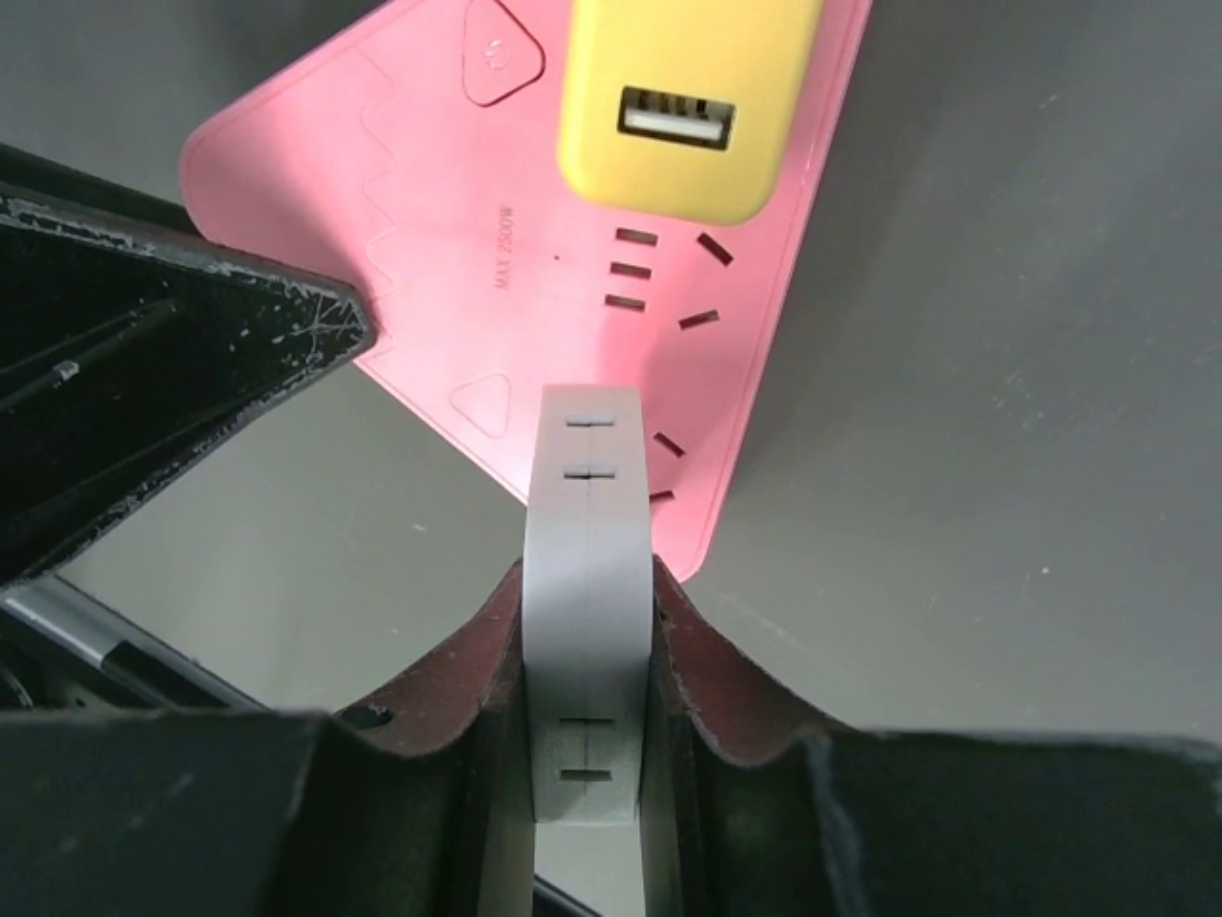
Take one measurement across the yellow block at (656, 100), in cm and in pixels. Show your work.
Real size ~ 2.6 cm
Edges: (565, 91), (793, 115)
Apparent size = sqrt((793 - 565)**2 + (115 - 91)**2) = 229 px
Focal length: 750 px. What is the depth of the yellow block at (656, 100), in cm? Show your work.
Depth = focal length * real size / apparent size = 750 * 2.6 / 229 = 8.5 cm
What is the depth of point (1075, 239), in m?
0.142
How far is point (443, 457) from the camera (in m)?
0.219
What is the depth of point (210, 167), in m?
0.138
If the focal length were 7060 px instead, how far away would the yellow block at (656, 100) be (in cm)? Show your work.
Depth = focal length * real size / apparent size = 7060 * 2.6 / 229 = 80.2 cm
